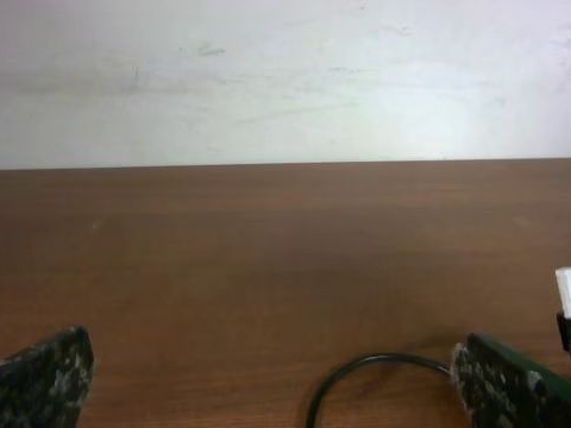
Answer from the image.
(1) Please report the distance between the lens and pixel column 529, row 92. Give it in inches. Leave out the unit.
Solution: 23.7
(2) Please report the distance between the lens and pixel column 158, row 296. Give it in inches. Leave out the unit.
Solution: 14.0
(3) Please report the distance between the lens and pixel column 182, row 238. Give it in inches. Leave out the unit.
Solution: 17.2
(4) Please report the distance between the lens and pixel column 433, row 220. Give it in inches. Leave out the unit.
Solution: 18.8
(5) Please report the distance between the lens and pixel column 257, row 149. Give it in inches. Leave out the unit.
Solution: 24.2
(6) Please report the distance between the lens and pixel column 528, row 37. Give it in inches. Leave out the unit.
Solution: 22.1
